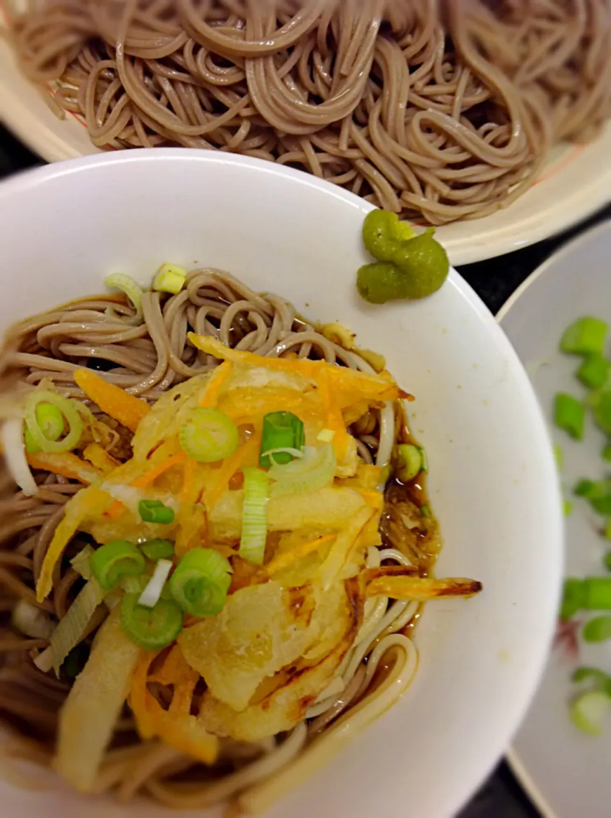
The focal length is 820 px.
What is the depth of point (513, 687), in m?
0.187
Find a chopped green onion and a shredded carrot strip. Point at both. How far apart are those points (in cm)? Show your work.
Chopped green onion: at (254, 515), depth ≈ 19.0 cm
Shredded carrot strip: at (68, 530), depth ≈ 19.3 cm
Difference in the image plane ≈ 4.4 cm
Depth difference = 19.3 - 19.0 = 0.3 cm
Straight-line distance = √(difference in the image plane² + depth difference²) = √(4.4² + 0.3²) = 4.4 cm
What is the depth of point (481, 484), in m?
0.208
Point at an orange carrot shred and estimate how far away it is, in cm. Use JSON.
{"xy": [177, 710], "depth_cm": 18.7}
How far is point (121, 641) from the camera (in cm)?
18.9
